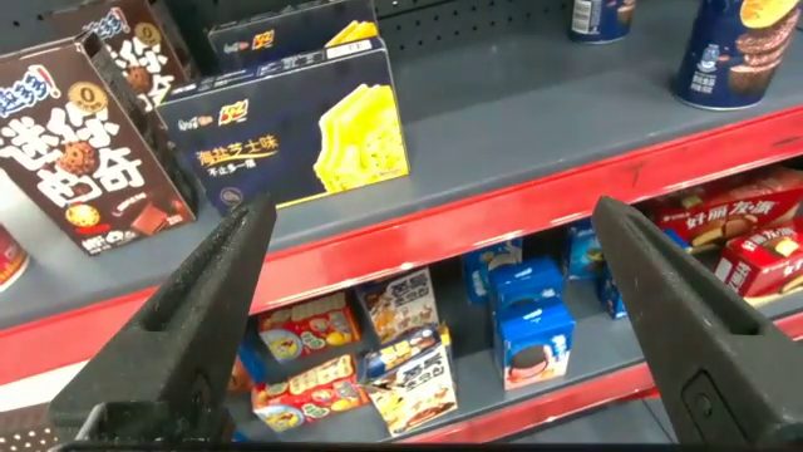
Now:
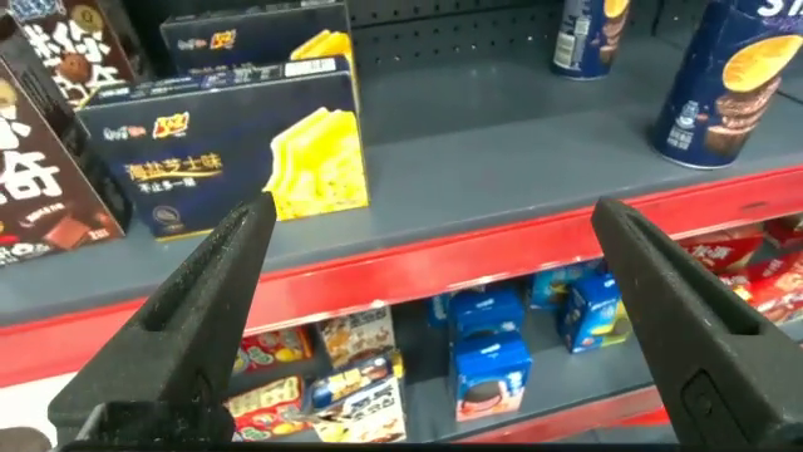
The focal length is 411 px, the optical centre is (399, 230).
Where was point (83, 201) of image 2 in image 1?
[161, 190]
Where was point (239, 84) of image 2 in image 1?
[288, 70]
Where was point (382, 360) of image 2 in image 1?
[428, 332]
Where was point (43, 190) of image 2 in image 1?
[129, 181]
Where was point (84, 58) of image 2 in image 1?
[146, 70]
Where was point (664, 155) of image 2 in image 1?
[688, 101]
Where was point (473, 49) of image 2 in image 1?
[492, 27]
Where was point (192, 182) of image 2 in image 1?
[253, 163]
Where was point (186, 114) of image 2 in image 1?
[246, 101]
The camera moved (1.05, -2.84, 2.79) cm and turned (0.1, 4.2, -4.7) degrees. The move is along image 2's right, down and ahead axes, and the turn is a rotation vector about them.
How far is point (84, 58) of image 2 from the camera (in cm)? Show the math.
Match in image 1: (146, 70)
Lens distortion: small
Without the rotation = (146, 70) rotated by (-0.1, -4.2, 4.7) degrees = (118, 41)
Disparity in x = 118 - 84 = 34 px
Pixels from centre = 118 - 399 = -281 px
Depth = (focal length * move right - pixels from centre * move ahead) / disparity = (411 * 1.05 - (-281) * 2.79) / 34 = (431.55 - (-783.99)) / 34 = 1215.54 / 34 = 35.8 cm
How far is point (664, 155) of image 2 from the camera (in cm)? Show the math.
Match in image 1: (688, 101)
Lens distortion: small
Without the rotation = (688, 101) rotated by (-0.1, -4.2, 4.7) degrees = (654, 130)
Disparity in y = 130 - 155 = -25 px
Pixels from centre = 130 - 230 = -100 px
Depth = (focal length * move down - pixels from centre * move ahead) / disparity = (411 * (-2.84) - (-100) * 2.79) / (-25) = (-1167.24 - (-279)) / (-25) = -888.24 / (-25) = 35.5 cm
